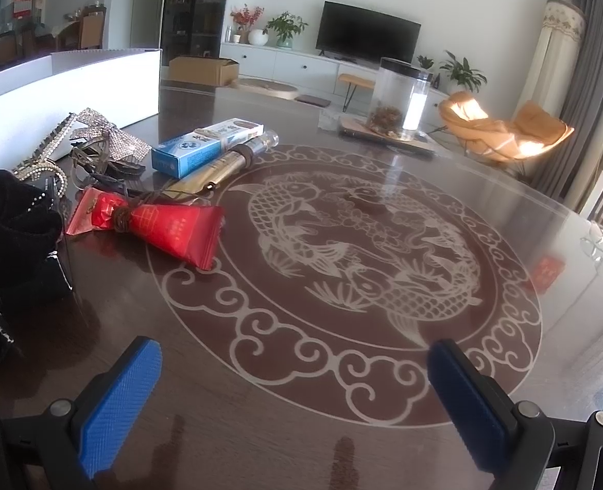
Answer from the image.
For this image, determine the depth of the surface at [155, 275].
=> Approximately 185 millimeters.
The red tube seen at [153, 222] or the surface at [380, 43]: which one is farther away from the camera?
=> The surface at [380, 43].
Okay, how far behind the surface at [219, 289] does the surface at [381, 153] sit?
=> Approximately 238 millimeters.
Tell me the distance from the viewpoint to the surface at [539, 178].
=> Approximately 2061 millimeters.
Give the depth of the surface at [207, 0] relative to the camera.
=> Approximately 2370 millimeters.
